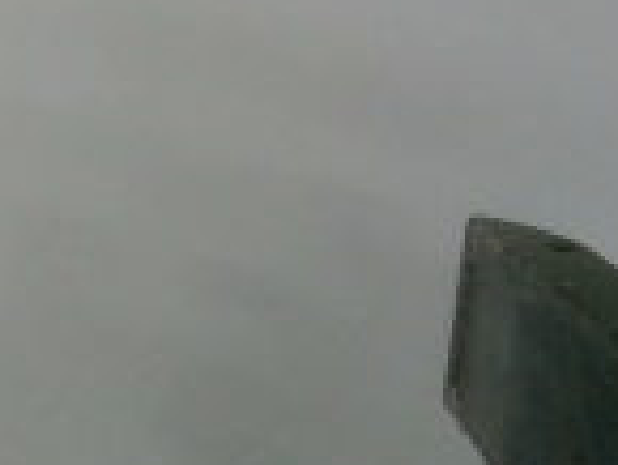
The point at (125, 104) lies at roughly 17.5 centimeters from the camera.
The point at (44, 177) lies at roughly 16.7 centimeters from the camera.
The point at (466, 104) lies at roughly 18.6 centimeters from the camera.
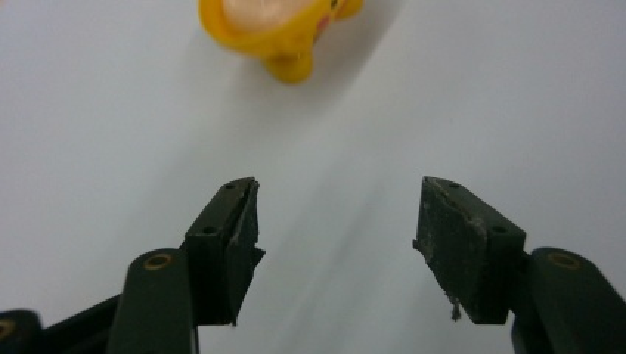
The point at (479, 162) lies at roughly 18.5 centimeters from the camera.
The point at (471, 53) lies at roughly 20.7 centimeters from the camera.
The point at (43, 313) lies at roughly 19.0 centimeters from the camera.
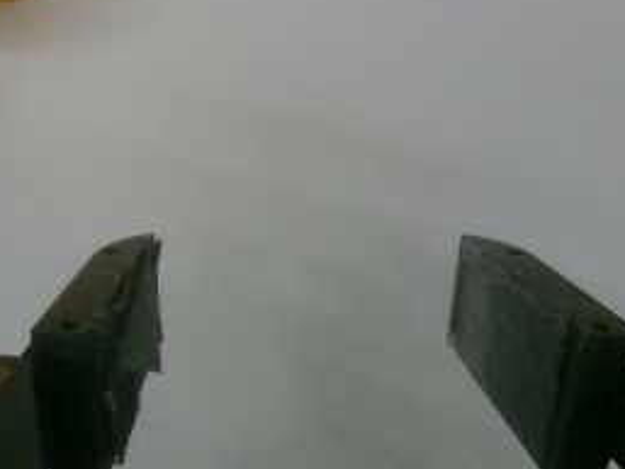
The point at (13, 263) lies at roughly 16.0 centimeters from the camera.
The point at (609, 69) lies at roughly 20.5 centimeters from the camera.
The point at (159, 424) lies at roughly 14.2 centimeters from the camera.
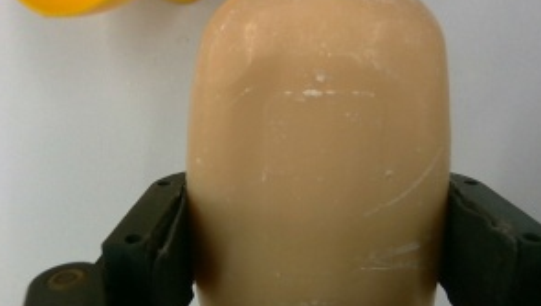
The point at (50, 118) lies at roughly 19.2 centimeters from the camera.
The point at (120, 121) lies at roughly 18.5 centimeters from the camera.
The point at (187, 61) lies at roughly 17.6 centimeters from the camera.
